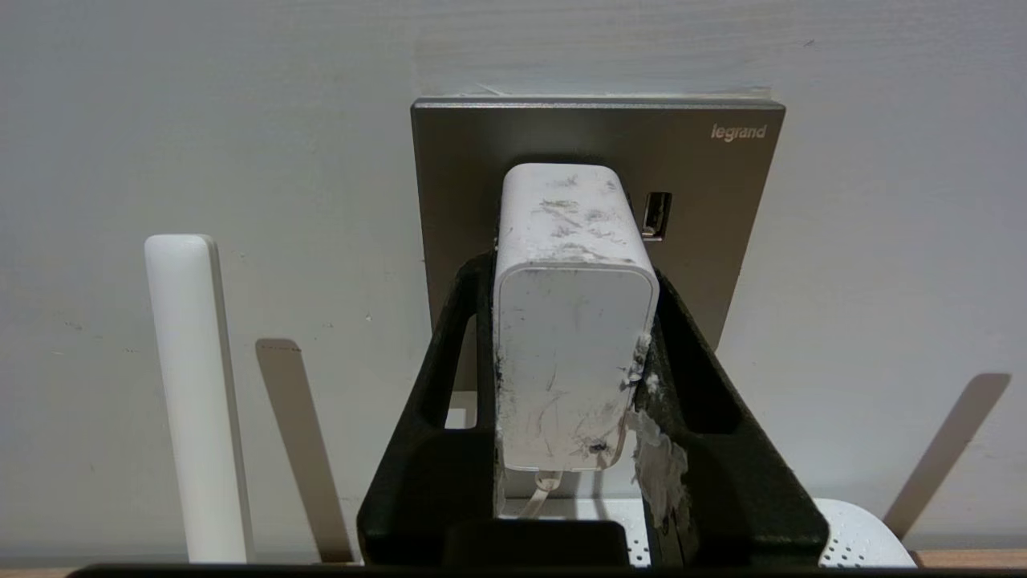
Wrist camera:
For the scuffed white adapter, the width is 3.1 cm.
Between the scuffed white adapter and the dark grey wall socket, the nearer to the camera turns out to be the scuffed white adapter.
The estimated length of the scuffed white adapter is 7.3 cm.
